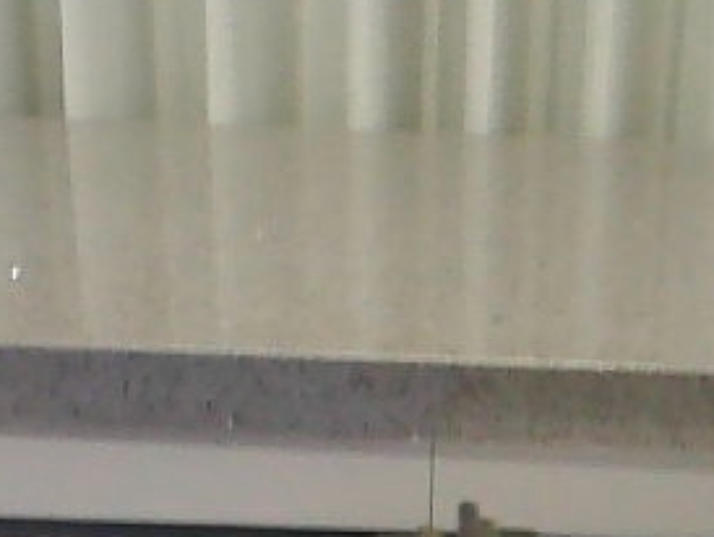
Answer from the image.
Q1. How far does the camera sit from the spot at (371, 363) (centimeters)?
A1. 56.9 centimeters.

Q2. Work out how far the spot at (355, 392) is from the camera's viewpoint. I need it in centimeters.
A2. 57.5 centimeters.

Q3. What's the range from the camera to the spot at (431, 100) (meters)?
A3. 1.120 meters.

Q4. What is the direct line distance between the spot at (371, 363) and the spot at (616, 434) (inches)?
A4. 4.5 inches.

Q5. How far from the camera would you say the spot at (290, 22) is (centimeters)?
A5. 112.4 centimeters.

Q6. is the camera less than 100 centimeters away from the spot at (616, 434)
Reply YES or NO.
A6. YES.

